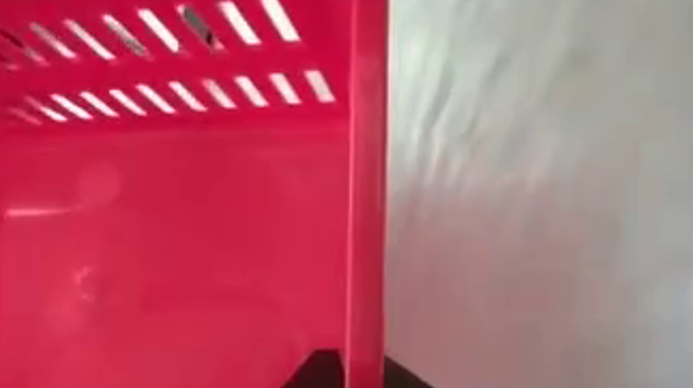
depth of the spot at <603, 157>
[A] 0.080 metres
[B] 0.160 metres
B

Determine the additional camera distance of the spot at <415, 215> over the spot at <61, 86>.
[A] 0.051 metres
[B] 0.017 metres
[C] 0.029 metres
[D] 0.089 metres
C

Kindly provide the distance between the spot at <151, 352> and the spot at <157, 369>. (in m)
0.004 metres.

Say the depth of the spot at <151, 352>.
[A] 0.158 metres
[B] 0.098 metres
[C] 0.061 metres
A

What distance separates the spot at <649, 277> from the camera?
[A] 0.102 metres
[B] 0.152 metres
B

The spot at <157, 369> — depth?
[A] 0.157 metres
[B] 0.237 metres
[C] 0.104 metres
A

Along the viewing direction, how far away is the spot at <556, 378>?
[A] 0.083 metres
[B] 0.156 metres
B

